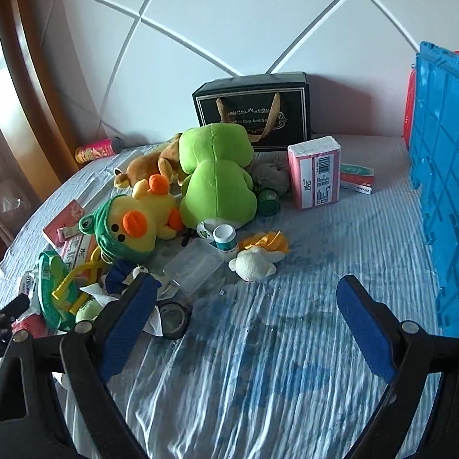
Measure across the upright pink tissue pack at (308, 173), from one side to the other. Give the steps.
Physical size ≈ 8.9 cm
Opposite edges: (290, 177), (340, 168)
Apparent size = √((340 − 290)² + (177 − 168)²) = 51 px
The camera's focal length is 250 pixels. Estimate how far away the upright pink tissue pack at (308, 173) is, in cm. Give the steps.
Depth = focal length × physical size / apparent size = 250 × 8.9 / 51 = 43.6 cm
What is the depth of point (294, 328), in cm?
29.8
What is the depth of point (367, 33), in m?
0.457
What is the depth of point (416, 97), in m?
0.301
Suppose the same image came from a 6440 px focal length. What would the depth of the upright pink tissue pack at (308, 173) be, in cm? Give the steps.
Depth = focal length × physical size / apparent size = 6440 × 8.9 / 51 = 1123.8 cm
